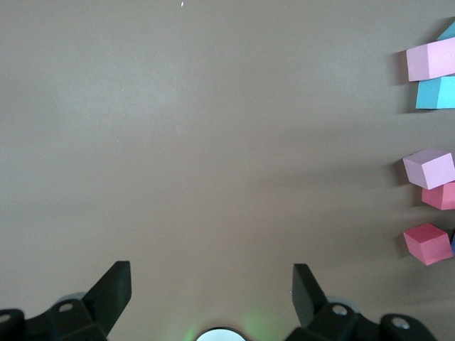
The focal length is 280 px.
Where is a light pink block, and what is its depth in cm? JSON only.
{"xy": [430, 60], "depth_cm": 50.3}
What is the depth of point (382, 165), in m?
0.609
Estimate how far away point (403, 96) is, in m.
0.576
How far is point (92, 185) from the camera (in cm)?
61.8
